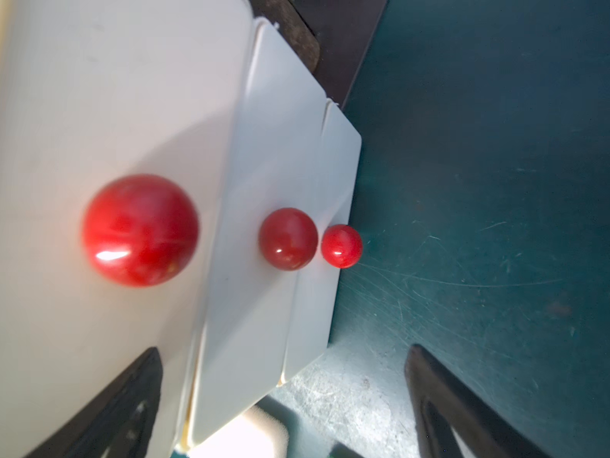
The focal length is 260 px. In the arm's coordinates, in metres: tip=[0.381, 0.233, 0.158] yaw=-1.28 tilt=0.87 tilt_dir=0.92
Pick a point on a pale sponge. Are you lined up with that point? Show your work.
Pale sponge: at (252, 440)
Where the gripper would land, going straight down: (380, 319)
Gap right in the image ≈ -0.113 m
Gap up in the image ≈ -0.105 m
Image right, in the arm's axes = (cos(yaw), sin(yaw)) = (cos(-1.28), sin(-1.28)) = (0.287, -0.958)
Image up, in the arm's axes = (-sin(yaw), cos(yaw)) = (0.958, 0.287)
Move = gap right × image right + gap up × image up = -0.113 × (0.287, -0.958) + (-0.105) × (0.958, 0.287) = (-0.133, 0.078) m
Target = tip + move = (0.381, 0.233) + (-0.133, 0.078) = (0.248, 0.311) m
Length of the move = √((-0.133)² + 0.078²) = 0.154 m
Lined up (within 0.02 m)? 0.154 ≥ 0.02, so no
